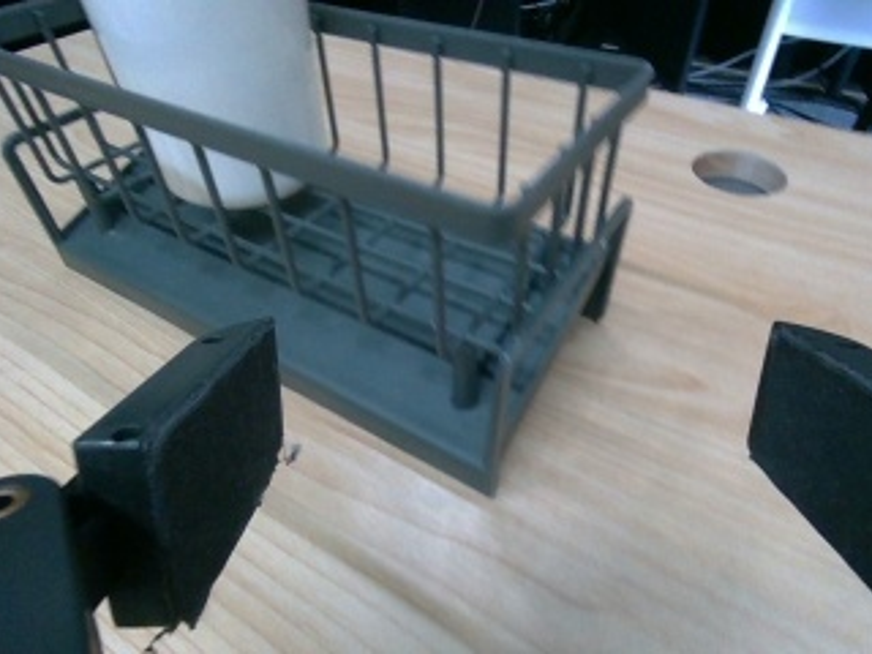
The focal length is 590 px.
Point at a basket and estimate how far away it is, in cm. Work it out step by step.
Position in the image: (380, 238)
Endpoints: (20, 184), (608, 283)
Span in the image = sqrt((608 - 20)**2 + (283 - 184)**2) = 596 px
Actual span ~ 24.7 cm
Depth = focal length * actual span / span in the image = 590 * 24.7 / 596 = 24.5 cm
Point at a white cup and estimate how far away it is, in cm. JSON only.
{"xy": [213, 55], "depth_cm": 18.1}
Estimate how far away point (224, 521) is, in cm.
7.5
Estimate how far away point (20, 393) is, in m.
0.220
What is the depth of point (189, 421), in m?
0.067
